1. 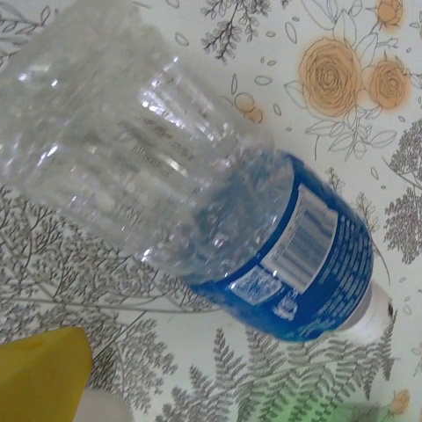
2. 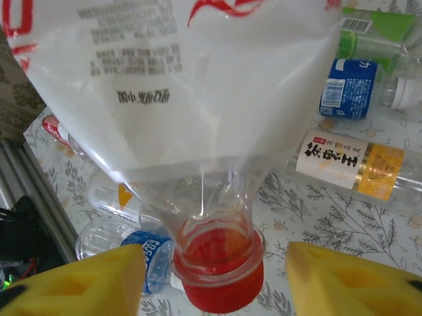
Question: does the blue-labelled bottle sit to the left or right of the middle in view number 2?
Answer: Right

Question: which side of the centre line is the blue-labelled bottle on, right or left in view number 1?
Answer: Left

